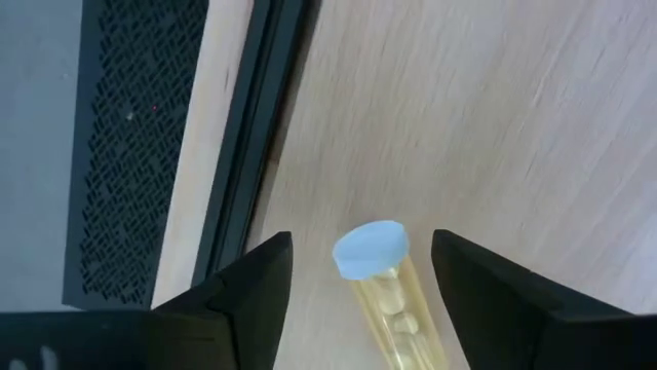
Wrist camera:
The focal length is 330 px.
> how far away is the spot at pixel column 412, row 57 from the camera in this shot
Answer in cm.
11.4
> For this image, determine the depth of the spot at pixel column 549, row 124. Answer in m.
0.118
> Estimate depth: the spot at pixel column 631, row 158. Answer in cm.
11.9
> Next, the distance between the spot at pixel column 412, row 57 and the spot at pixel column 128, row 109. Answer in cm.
45.4
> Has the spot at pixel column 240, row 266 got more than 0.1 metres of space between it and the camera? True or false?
False
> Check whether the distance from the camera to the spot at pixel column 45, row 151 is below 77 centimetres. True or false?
False
